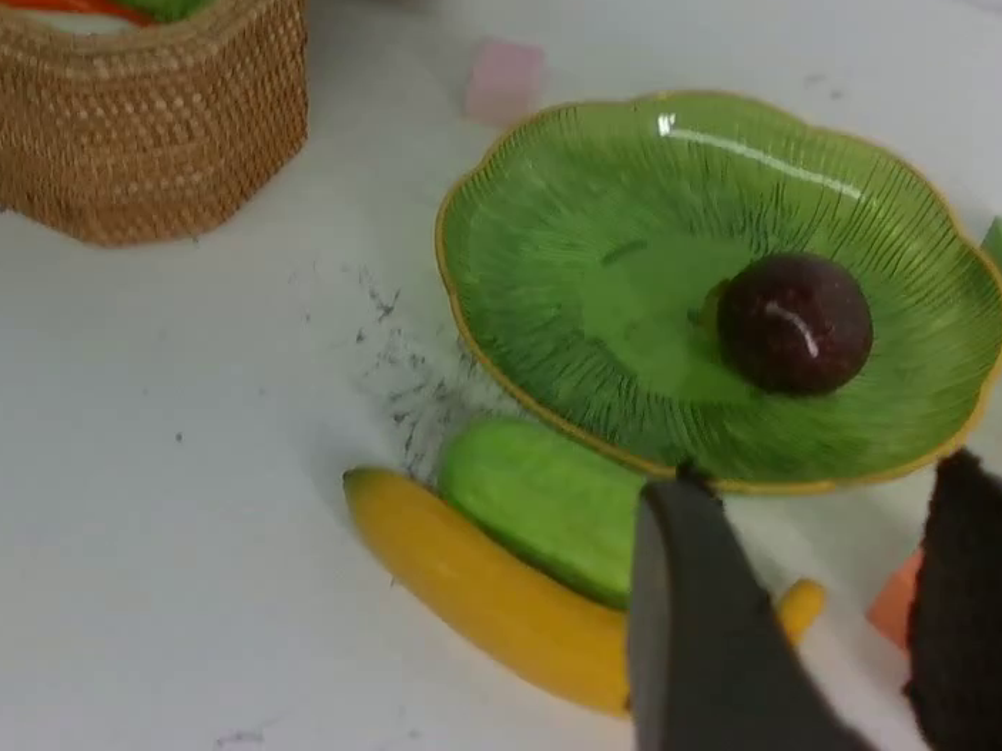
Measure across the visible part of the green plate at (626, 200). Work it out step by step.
True span ~ 24.6 cm
Edge pixels: (450, 192), (987, 392)
Apparent span = sqrt((987 - 450)**2 + (392 - 192)**2) = 573 px
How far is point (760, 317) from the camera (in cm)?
55.1
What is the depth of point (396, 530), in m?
0.51
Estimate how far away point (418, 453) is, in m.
0.56
